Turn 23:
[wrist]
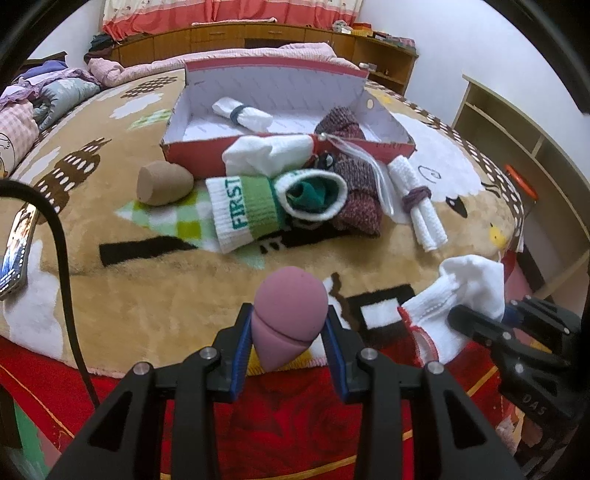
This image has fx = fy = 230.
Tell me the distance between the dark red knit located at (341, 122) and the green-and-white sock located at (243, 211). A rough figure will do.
0.16 m
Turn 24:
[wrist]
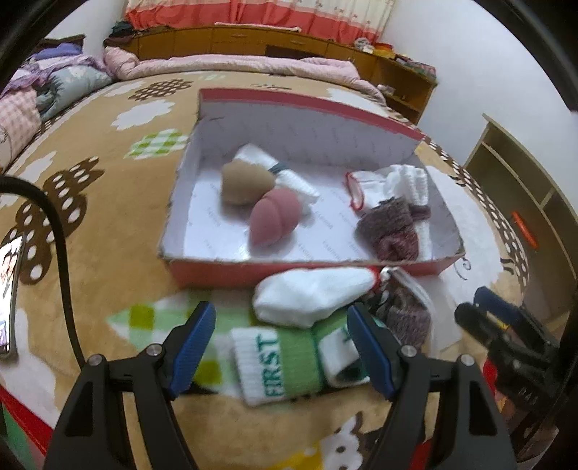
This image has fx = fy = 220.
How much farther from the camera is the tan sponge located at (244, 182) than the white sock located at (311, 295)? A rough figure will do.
0.06 m
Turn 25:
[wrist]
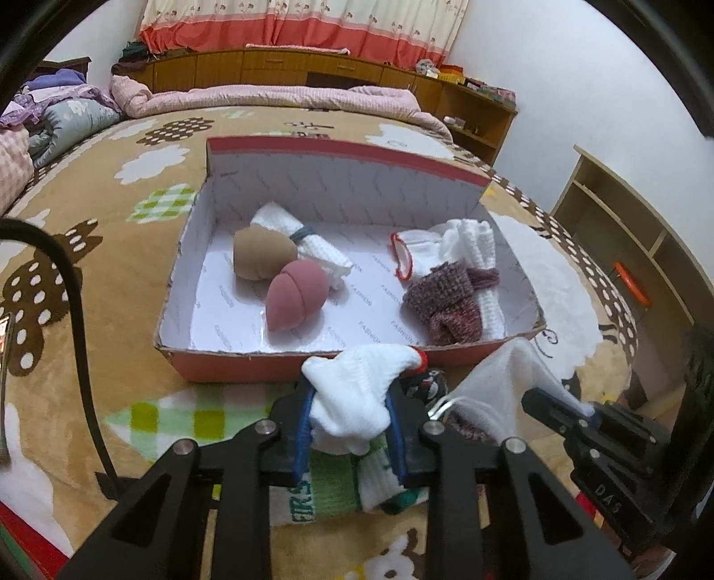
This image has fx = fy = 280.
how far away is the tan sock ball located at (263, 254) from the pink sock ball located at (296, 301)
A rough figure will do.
0.04 m
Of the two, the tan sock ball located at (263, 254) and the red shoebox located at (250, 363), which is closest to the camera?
The red shoebox
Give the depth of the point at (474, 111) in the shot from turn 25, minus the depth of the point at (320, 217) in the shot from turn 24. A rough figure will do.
1.37 m
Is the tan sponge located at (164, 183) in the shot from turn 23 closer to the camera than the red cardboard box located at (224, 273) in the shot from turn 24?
Nope
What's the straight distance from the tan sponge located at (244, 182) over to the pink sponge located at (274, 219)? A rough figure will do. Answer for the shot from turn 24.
0.04 m
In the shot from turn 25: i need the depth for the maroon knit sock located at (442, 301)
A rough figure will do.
0.19 m
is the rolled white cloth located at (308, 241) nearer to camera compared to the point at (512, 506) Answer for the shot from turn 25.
Nope
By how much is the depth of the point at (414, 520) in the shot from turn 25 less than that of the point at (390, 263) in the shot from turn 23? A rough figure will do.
0.06 m
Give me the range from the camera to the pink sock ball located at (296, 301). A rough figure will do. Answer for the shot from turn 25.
0.17 m
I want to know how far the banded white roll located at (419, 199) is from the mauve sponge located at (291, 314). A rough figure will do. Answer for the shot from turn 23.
0.18 m
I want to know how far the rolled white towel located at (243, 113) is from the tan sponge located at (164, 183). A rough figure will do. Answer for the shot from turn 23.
0.15 m
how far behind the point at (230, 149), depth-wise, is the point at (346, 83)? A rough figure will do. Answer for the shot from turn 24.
0.58 m
